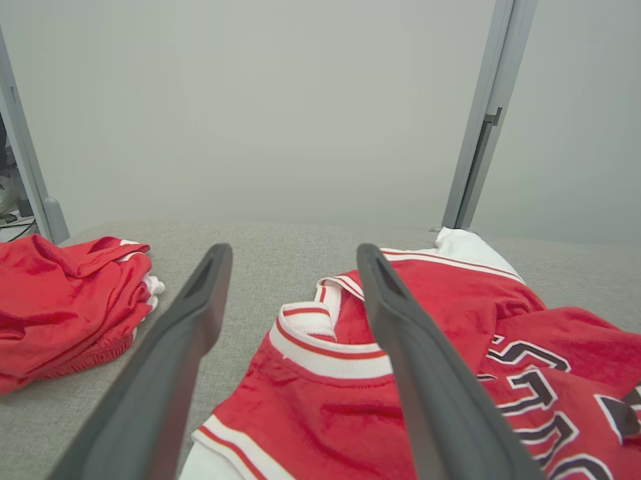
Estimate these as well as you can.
Operator: Find the distance between the metal frame leg at pixel <15, 126> and the camera. Reply in plain English.
Robot: It's 69.4 centimetres away.
Operator: does the spot at pixel <141, 286> sit further than 20 centimetres away from the lens
Answer yes or no.
Robot: Yes.
Operator: The spot at pixel <247, 93> — depth? Reply in plain English.
Robot: The depth is 63.3 centimetres.
